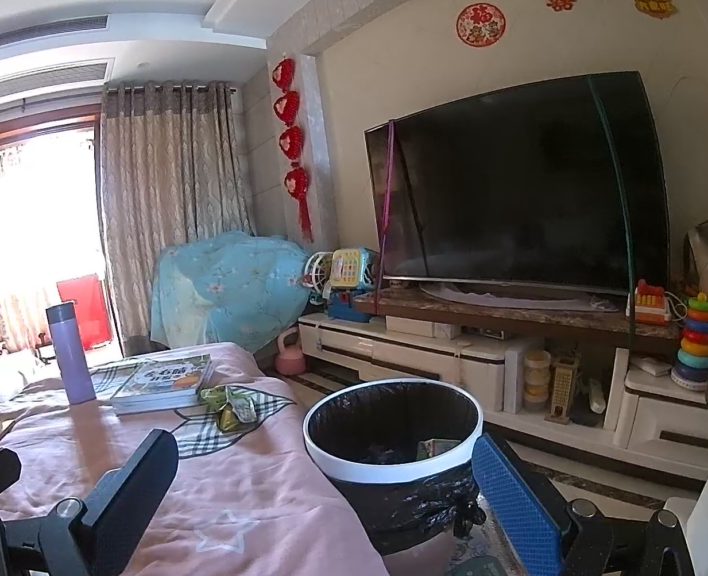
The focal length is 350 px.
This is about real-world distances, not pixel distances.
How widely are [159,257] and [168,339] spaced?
56.6cm

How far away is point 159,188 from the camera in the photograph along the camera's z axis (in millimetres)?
2016

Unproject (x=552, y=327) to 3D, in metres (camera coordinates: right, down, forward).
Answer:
(0.561, 0.096, 0.882)

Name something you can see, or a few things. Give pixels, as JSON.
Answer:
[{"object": "bin", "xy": [393, 448]}]

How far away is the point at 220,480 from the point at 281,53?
88.11 inches

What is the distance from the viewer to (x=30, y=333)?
201.5 centimetres

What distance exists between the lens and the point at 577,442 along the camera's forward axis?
799mm

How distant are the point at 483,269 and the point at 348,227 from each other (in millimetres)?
806

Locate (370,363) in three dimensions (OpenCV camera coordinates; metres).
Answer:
(0.068, 0.307, 1.424)

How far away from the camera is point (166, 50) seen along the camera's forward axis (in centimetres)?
162.0

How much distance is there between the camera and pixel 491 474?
0.10 meters

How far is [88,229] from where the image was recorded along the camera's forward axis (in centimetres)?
217.5

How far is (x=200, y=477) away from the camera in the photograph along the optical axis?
0.951 ft

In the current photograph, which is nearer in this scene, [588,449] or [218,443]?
[218,443]

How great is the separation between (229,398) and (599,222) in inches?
42.52

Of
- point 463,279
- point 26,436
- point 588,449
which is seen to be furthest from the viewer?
point 463,279

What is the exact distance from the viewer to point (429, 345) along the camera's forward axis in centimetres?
119.6

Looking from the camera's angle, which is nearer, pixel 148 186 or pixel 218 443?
pixel 218 443
